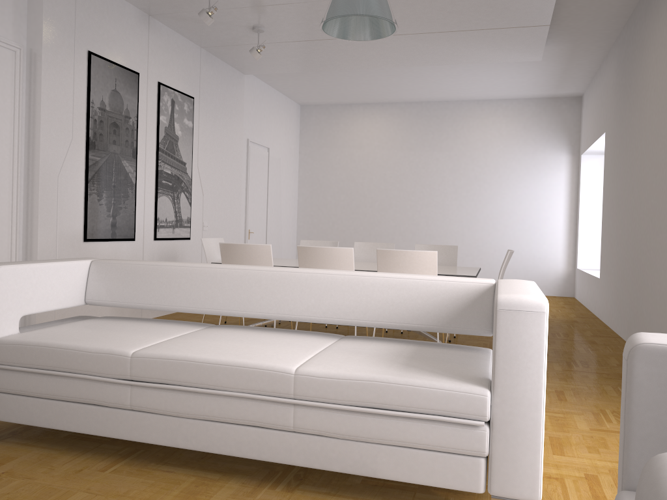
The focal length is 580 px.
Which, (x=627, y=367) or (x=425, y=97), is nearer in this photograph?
(x=627, y=367)

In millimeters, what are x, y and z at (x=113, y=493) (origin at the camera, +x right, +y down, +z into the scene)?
(-872, 1010, 2285)

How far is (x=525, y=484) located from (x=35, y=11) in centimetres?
507

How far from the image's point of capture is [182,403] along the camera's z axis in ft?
7.95

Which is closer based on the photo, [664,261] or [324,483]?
[324,483]

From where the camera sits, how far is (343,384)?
2.22 metres

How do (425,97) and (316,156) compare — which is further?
(316,156)

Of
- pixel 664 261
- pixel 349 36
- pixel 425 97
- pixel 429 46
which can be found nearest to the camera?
pixel 349 36

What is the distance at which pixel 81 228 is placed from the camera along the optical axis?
17.6 ft

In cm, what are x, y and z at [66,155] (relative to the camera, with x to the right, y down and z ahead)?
(-238, -73, 515)

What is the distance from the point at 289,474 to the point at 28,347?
1316 millimetres

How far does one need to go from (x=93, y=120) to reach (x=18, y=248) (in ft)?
4.57

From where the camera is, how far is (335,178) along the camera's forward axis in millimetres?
11285

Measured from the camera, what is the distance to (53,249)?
16.5 feet

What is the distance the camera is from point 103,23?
5.55 m

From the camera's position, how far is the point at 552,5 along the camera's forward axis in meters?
5.65

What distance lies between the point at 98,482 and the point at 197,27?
545 cm

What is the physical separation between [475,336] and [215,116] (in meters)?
4.42

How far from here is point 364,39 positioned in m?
3.61

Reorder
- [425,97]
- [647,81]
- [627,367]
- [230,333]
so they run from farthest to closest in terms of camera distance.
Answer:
[425,97], [647,81], [230,333], [627,367]

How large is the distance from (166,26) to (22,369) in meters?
4.99

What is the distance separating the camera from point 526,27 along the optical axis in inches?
247

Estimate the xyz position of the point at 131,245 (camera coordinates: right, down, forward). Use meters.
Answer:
(-2.13, 0.08, 6.09)
